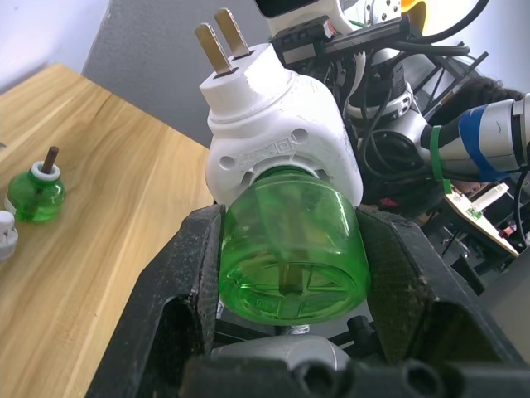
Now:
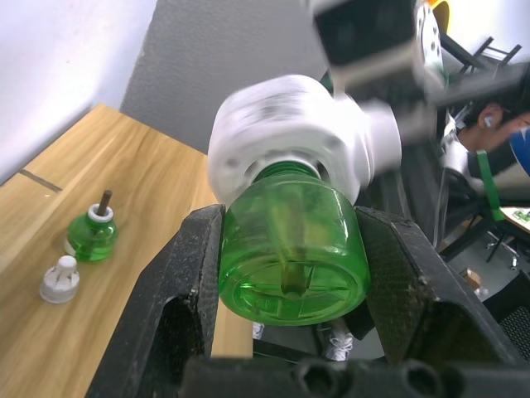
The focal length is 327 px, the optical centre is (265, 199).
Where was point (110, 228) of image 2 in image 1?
[57, 187]
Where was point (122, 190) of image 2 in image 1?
[75, 152]
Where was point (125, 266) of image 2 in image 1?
[72, 229]
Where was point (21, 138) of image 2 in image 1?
out of view
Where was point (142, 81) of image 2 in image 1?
[107, 45]
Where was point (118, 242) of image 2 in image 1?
[66, 204]
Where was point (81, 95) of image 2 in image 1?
[35, 50]
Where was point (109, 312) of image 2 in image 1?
[51, 273]
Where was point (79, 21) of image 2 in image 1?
out of view
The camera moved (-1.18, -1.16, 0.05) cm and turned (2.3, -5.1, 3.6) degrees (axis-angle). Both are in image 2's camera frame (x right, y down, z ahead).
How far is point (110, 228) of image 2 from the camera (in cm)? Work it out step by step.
Match in image 1: (57, 187)
Lens distortion: small
Without the rotation = (57, 187) rotated by (-2.3, 5.1, -3.6) degrees = (96, 212)
Parallax in y = 212 - 228 = -16 px
Pixels from centre = 212 - 199 = 13 px
Depth = (focal length · move down - pixels from centre · move ahead) / parallax = (327 · (-1.16) - 13 · 0.05) / (-16) = (-379.32 - 0.65) / (-16) = -379.97 / (-16) = 23.7 cm
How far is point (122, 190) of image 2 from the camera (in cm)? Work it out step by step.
Match in image 1: (75, 152)
Lens distortion: small
Without the rotation = (75, 152) rotated by (-2.3, 5.1, -3.6) degrees = (111, 178)
Parallax in y = 178 - 190 = -12 px
Pixels from centre = 178 - 199 = -21 px
Depth = (focal length · move down - pixels from centre · move ahead) / parallax = (327 · (-1.16) - (-21) · 0.05) / (-12) = (-379.32 - (-1.05)) / (-12) = -378.27 / (-12) = 31.5 cm
